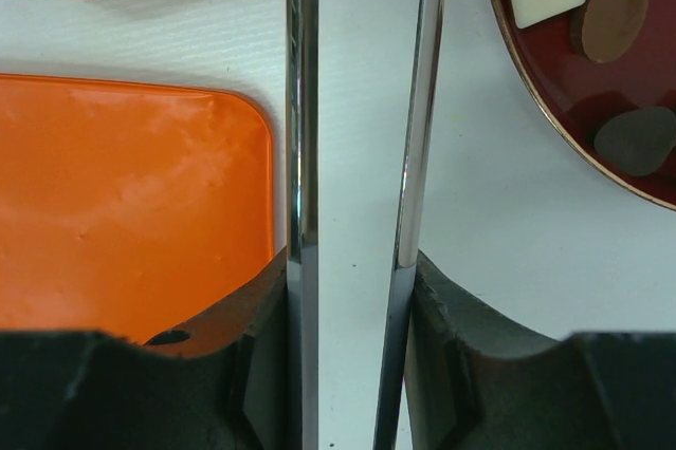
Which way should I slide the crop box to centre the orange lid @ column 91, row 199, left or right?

left

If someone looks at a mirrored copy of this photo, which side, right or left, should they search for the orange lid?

right

